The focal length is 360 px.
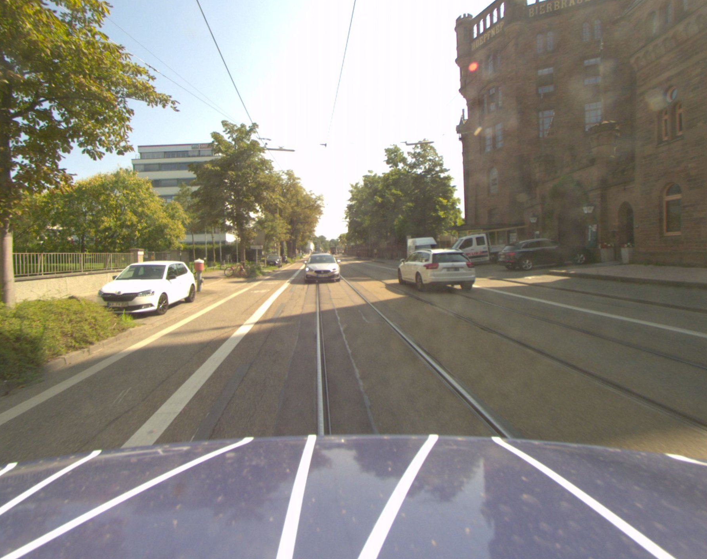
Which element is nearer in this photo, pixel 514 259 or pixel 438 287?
pixel 438 287

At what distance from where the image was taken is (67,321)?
5849 millimetres

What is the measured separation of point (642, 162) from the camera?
17.8 m

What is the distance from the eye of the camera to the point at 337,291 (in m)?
14.2

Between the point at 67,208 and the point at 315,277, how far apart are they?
20.2 meters

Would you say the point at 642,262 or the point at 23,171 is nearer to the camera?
the point at 23,171

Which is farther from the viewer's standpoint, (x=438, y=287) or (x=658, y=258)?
(x=658, y=258)

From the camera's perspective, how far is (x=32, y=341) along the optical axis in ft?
16.3

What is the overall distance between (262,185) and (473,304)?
15.6 m

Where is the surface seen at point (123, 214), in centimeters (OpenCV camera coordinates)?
(-1843, -509, 2630)

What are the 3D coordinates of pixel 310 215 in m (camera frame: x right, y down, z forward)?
(-7.03, -9.98, 54.79)

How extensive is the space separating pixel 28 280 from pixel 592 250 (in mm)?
36182

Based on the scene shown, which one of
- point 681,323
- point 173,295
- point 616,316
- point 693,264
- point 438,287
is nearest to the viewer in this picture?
point 681,323

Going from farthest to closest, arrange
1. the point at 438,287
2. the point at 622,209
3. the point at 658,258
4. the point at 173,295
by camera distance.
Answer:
the point at 622,209
the point at 658,258
the point at 438,287
the point at 173,295

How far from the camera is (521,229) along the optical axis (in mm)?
30987

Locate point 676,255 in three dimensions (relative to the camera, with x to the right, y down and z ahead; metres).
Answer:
(12.98, -1.06, 16.35)

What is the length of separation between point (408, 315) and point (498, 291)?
6.02 meters

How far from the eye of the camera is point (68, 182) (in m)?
5.28

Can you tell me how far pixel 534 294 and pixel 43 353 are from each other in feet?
43.0

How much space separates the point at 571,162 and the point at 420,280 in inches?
699

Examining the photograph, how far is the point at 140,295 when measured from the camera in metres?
8.77

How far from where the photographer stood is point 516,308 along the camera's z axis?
10.1 metres

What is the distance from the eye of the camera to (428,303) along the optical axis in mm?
10785
